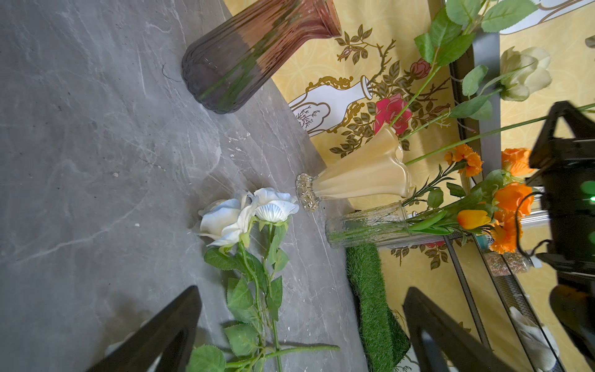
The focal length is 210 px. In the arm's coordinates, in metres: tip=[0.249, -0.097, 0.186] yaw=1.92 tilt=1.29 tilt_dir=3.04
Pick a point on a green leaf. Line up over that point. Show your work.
Green leaf: pixel (242, 335)
Spot straight below the gripper: (127, 310)
Error right in the image: about 0.125 m
Error up in the image: about -0.020 m
Image right, in the arm's axes = (cos(yaw), sin(yaw)) = (cos(1.92), sin(1.92)) = (-0.342, 0.940)
Image up, in the arm's axes = (-sin(yaw), cos(yaw)) = (-0.940, -0.342)
Move = error right * image right + error up * image up = 0.125 * (-0.342, 0.940) + (-0.020) * (-0.940, -0.342) = (-0.024, 0.124) m
Target = tip + move = (0.249, -0.097) + (-0.024, 0.124) = (0.225, 0.027) m
Distance to move = sqrt((-0.024)^2 + 0.124^2) = 0.126 m
Already lined up (within 0.02 m)? 0.126 >= 0.02, so no
